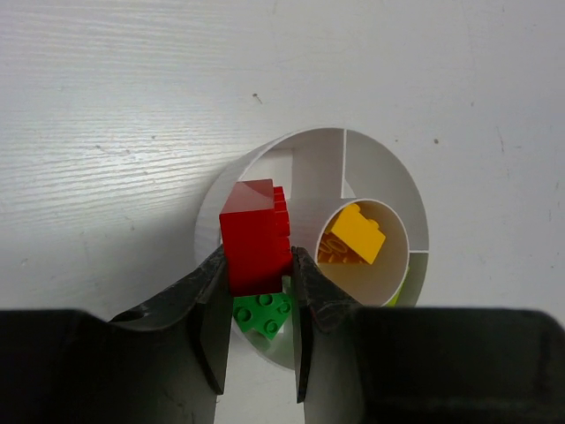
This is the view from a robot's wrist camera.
Input: When the red lego at (253, 216) and the yellow brick at (357, 231) are slid together sideways, which edge of the red lego at (253, 216) makes contact, left or right?
Output: Right.
Input: If the red lego at (253, 216) were in the middle of the frame, which direction, right or left, would the camera turn to put the yellow brick at (357, 231) there instead?
Output: Right.
